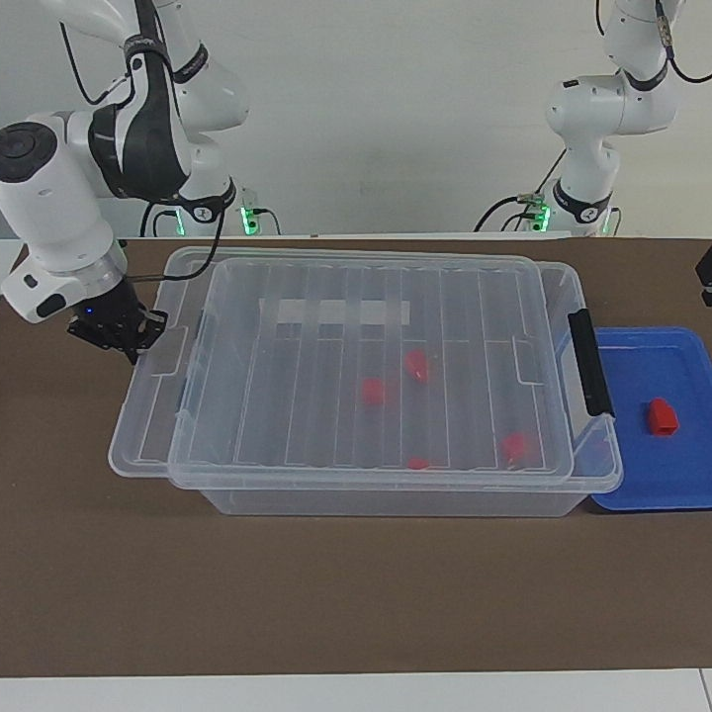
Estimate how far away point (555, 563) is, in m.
0.872
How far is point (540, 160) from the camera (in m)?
1.852
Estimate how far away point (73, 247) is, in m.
0.633
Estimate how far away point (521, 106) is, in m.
1.701
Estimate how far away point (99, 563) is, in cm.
86.0
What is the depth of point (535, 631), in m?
0.817
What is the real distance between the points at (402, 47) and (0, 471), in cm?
130.9
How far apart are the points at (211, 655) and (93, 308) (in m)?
0.467
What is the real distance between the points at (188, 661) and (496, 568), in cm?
43.0
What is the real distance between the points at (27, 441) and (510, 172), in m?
1.503
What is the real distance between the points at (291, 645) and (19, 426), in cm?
57.0
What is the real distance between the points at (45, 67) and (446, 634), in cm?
167.3
